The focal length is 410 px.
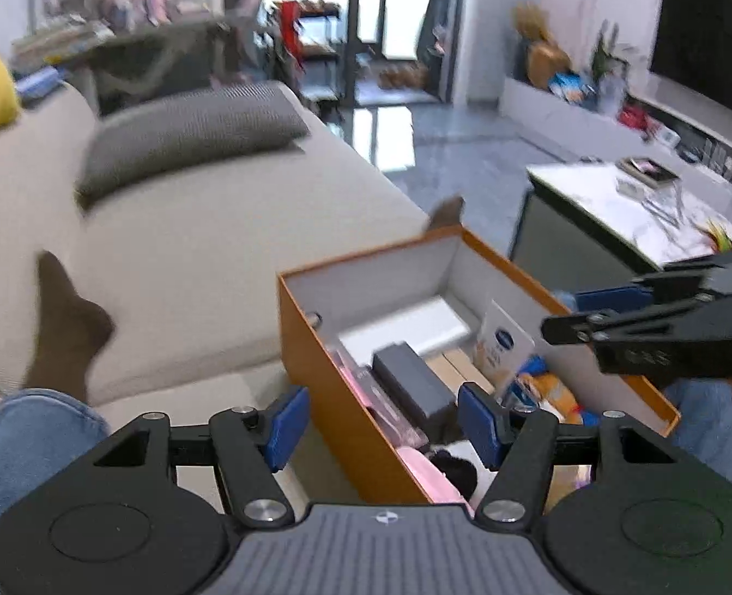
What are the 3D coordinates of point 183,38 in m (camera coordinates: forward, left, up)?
(1.054, 0.617, 0.843)

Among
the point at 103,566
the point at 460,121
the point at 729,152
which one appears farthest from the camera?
the point at 460,121

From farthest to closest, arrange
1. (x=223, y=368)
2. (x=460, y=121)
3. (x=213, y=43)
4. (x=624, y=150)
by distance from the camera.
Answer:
(x=460, y=121) > (x=624, y=150) > (x=213, y=43) > (x=223, y=368)

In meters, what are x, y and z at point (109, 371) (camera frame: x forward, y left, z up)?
(0.396, 0.293, -0.084)

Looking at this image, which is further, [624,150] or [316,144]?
[624,150]

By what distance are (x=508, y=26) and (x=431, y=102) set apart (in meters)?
0.883

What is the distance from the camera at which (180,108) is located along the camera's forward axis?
76.4cm

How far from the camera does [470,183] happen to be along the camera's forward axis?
1.873 m

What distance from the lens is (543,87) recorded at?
2.360 meters

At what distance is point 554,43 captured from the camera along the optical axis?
88.96 inches

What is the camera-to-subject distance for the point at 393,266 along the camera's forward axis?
0.411m

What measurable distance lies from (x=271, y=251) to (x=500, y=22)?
288.8 cm

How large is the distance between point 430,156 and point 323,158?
140.9 cm

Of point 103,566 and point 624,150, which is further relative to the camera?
point 624,150

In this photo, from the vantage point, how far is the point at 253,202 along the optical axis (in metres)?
0.683

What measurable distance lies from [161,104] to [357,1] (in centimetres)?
201.2

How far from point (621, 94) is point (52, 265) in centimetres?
280.9

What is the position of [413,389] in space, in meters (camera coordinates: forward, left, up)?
(0.321, -0.037, -0.074)

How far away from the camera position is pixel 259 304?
489mm

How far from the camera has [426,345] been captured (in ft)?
1.407

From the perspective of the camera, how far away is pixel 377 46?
3267mm

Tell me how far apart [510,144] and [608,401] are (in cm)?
237.3
